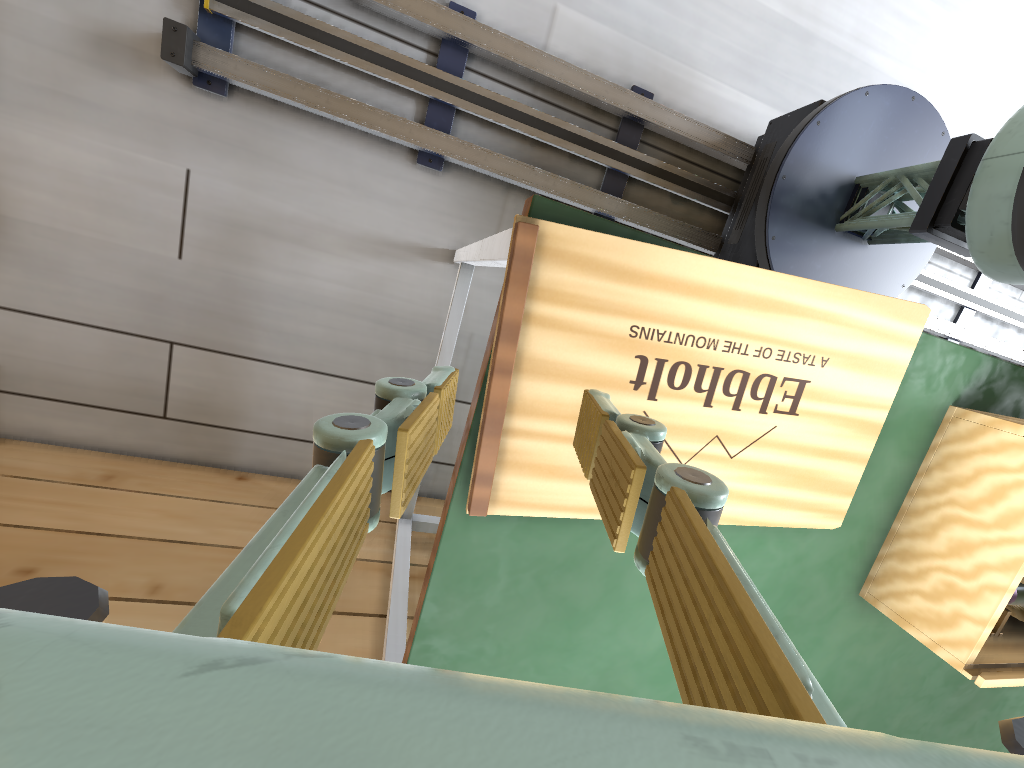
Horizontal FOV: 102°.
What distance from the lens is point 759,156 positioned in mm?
1019

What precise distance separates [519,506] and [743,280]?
22.7 centimetres

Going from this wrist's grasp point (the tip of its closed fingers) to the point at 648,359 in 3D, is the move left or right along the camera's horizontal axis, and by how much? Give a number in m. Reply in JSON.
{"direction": "right", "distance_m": 0.095}

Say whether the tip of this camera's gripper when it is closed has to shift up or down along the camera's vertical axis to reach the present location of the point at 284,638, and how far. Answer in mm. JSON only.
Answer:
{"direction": "down", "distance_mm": 23}

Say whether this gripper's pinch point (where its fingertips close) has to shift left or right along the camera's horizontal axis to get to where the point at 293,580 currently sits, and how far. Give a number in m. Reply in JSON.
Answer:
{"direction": "left", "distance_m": 0.038}

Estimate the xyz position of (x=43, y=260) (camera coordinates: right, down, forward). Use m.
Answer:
(-0.979, -0.258, 0.869)

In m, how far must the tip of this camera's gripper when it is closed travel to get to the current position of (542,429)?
0.097

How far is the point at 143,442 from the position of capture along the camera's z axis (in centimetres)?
100.5

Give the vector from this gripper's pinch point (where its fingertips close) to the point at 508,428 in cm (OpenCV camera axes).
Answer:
(-0.5, 1.2, 8.9)

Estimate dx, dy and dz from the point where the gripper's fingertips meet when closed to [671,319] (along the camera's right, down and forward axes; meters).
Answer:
(0.109, -0.063, 0.091)

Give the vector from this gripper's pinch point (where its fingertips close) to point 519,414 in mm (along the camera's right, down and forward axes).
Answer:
(3, 3, 88)

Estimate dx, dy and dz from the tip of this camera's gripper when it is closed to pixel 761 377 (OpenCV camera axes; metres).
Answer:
(0.189, -0.023, 0.119)

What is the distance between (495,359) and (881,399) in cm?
33.3

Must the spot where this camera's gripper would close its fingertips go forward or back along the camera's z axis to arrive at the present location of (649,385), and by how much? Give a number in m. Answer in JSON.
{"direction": "forward", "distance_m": 0.102}

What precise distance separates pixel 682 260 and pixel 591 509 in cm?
19.2

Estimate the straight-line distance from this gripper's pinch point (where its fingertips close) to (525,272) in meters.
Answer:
0.100

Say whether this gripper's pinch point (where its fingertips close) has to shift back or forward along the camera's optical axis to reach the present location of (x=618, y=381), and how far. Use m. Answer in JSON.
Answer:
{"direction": "forward", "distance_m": 0.096}

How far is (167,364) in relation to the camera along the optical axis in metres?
0.969

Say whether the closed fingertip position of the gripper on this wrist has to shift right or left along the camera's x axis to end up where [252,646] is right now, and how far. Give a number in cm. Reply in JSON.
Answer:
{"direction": "left", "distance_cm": 2.1}

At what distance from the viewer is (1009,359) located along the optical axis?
1.473m
